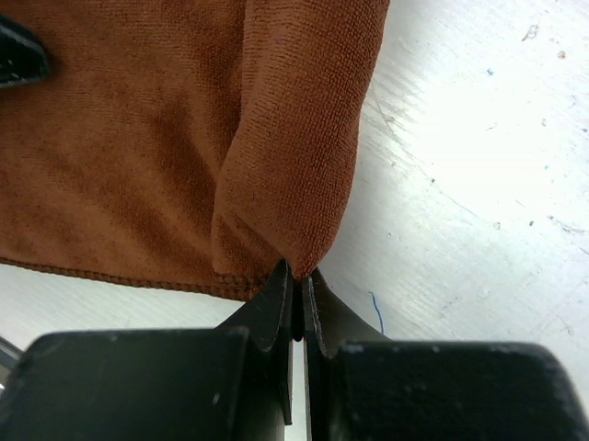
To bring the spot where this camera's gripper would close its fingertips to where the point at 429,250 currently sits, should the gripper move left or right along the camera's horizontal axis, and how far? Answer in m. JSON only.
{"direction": "right", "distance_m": 0.059}

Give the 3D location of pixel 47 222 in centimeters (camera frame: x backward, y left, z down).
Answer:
(-17.7, 12.6, -0.2)

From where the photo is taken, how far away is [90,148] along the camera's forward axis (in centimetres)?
16.5

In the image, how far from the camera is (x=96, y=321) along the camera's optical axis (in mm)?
192

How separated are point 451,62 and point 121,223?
0.161m

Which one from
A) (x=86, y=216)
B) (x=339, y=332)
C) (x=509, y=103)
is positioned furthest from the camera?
(x=86, y=216)

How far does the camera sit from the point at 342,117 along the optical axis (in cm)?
12.2

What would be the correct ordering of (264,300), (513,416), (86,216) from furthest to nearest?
(86,216)
(264,300)
(513,416)

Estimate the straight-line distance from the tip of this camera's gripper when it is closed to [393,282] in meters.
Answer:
0.048

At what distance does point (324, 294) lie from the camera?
0.346 feet

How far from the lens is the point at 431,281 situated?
0.166 meters

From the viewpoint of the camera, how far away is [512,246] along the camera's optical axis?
6.24 inches

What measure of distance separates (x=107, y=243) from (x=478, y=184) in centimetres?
17.3

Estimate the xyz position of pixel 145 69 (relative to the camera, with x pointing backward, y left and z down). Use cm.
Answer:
(-15.4, 6.7, -6.7)

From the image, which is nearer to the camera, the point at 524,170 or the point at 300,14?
the point at 300,14

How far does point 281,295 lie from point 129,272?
0.106 meters

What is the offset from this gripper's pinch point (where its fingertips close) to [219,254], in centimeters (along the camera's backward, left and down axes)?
(-0.1, 3.3, -0.6)

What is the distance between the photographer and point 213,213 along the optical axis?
0.479 feet

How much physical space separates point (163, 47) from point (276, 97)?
0.066 meters

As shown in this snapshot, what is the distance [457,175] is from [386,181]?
0.031 m

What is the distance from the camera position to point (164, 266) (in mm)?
170

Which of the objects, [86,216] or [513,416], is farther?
[86,216]

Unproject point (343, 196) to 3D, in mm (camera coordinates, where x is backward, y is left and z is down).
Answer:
(-130, -15, -11)

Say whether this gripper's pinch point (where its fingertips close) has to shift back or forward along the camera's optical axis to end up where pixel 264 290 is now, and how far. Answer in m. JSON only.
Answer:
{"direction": "back", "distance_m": 0.041}

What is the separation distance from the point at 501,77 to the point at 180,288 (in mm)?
169

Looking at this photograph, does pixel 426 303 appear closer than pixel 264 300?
No

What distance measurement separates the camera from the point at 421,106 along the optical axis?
15.3 cm
